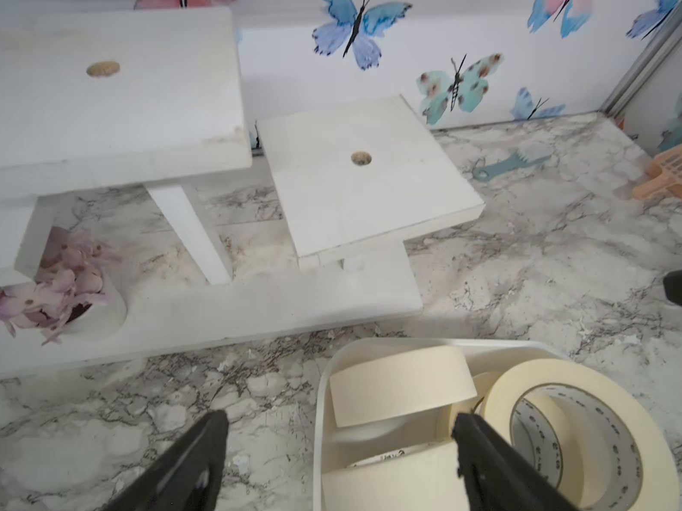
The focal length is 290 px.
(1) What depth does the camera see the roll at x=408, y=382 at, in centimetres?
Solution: 19.8
